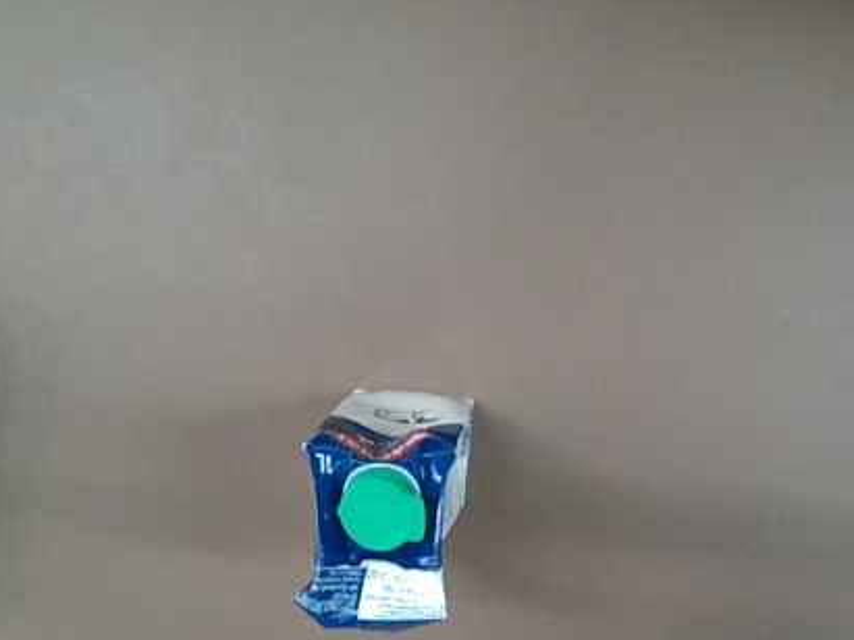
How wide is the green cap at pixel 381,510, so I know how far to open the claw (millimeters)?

About 34 millimeters

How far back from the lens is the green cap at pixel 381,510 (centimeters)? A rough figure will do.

About 30 centimeters

